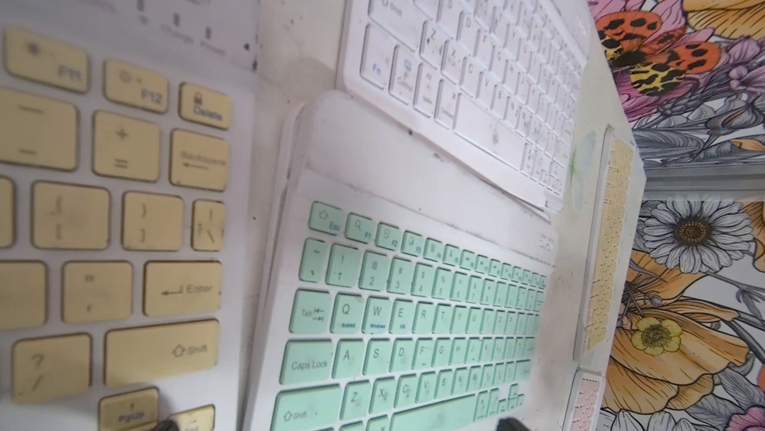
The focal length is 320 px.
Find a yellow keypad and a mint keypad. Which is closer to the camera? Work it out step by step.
Yellow keypad: at (54, 211), depth ≈ 7.3 cm
Mint keypad: at (398, 338), depth ≈ 15.9 cm
Comparison: 7.3 < 15.9
Closer: yellow keypad
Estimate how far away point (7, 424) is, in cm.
7.3
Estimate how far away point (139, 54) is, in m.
0.08
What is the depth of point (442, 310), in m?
0.18
